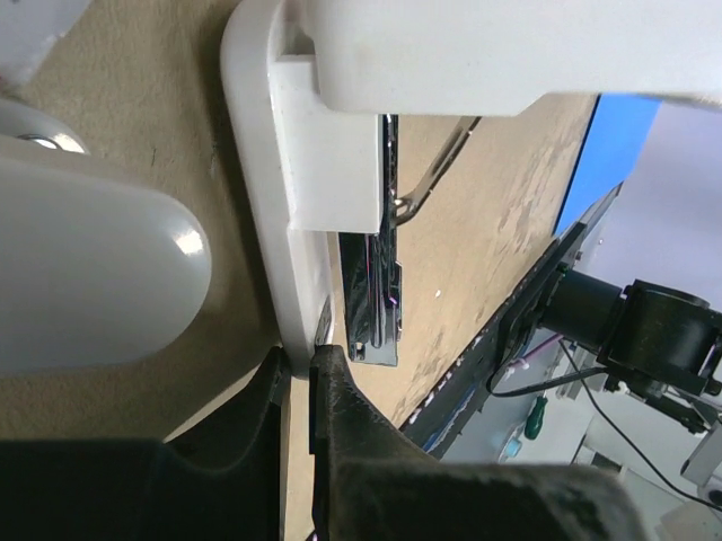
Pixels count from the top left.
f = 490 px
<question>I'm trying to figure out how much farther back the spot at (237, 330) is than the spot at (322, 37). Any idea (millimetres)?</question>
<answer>Depth difference is 57 millimeters.</answer>
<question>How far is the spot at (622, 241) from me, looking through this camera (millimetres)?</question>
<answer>Estimated at 721 millimeters.</answer>
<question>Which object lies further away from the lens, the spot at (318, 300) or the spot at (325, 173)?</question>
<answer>The spot at (318, 300) is the more distant one.</answer>
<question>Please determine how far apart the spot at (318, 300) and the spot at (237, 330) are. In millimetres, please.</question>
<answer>It's about 27 millimeters.</answer>
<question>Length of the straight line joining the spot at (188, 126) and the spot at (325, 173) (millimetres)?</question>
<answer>Around 30 millimeters.</answer>
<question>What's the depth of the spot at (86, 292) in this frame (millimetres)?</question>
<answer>Maybe 48 millimeters.</answer>
